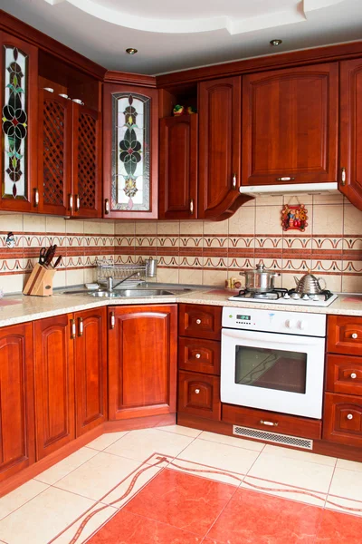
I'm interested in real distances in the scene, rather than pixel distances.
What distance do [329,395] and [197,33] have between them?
7.45ft

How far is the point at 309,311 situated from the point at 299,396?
0.50 meters

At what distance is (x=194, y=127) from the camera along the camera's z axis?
10.3 feet

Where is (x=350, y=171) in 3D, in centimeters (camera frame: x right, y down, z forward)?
(101, -59, 273)

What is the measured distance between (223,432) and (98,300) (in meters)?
1.15

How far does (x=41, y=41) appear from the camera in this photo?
8.53ft

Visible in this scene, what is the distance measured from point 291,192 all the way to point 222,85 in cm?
84

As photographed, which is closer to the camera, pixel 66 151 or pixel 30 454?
pixel 30 454

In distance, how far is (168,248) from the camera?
367 cm

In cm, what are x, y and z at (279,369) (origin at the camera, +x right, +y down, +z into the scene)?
(58, 57, 271)

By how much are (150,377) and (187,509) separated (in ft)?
3.22

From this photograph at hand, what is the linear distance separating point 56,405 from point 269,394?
122cm

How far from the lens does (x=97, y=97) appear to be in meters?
3.14

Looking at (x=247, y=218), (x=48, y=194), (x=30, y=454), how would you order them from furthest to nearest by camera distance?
(x=247, y=218)
(x=48, y=194)
(x=30, y=454)

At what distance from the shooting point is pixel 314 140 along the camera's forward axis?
9.21 feet

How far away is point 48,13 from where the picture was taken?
2.53 metres

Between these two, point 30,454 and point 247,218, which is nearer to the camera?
point 30,454

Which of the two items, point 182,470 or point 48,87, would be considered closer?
point 182,470

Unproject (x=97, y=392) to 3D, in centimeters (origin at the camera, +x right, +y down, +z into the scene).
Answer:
(-51, 73, 282)

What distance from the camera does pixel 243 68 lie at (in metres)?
2.95

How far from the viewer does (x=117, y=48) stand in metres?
3.02

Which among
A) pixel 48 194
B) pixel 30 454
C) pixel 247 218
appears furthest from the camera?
pixel 247 218

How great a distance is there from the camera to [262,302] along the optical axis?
2748mm
